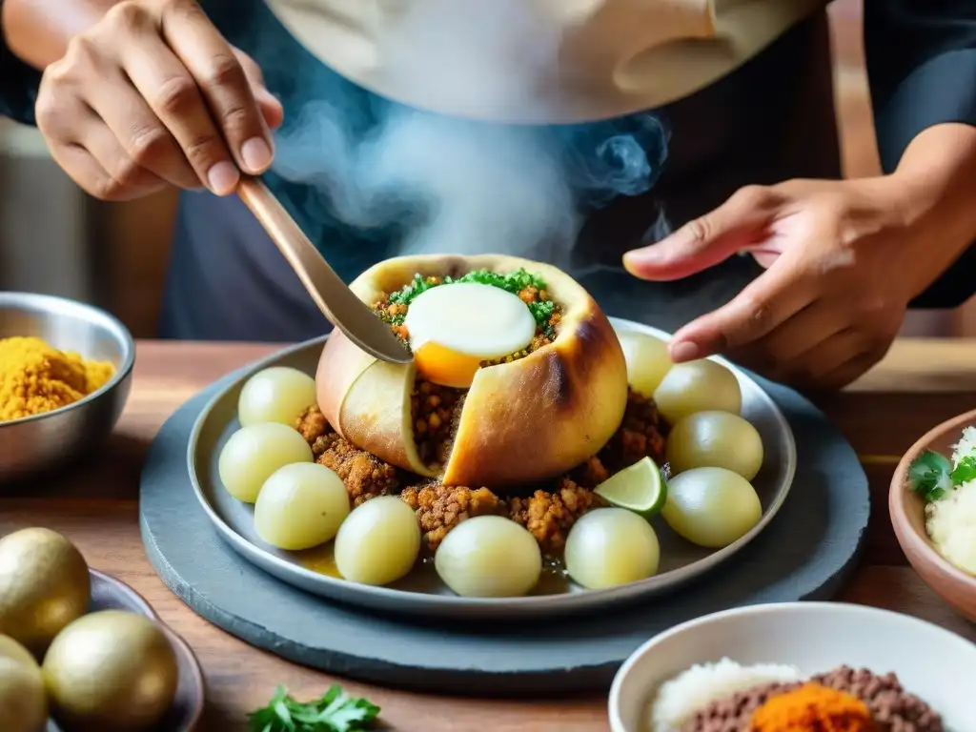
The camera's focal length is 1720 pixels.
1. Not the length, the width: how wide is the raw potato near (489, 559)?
~4.8 cm
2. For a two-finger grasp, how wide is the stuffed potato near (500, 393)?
~15.1 cm
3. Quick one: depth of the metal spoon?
~84.1 cm
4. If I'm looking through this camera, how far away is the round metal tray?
~79.1 cm
